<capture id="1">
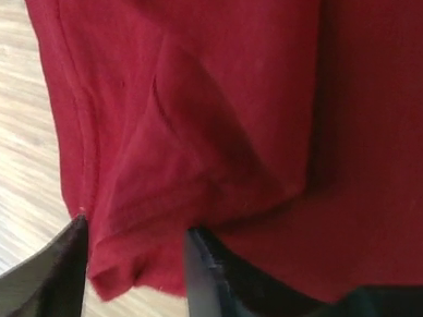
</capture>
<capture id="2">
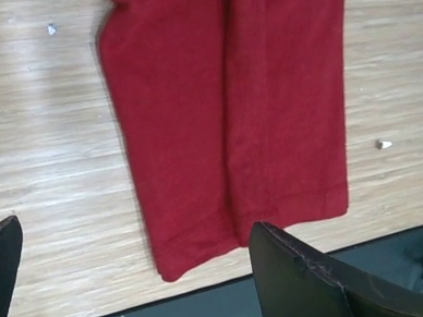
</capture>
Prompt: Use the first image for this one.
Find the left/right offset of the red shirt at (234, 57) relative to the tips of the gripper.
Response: Right by 22 mm.

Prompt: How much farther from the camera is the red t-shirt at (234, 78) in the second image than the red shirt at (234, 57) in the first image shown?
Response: 212 mm.

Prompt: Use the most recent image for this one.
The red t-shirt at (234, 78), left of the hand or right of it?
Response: Right.

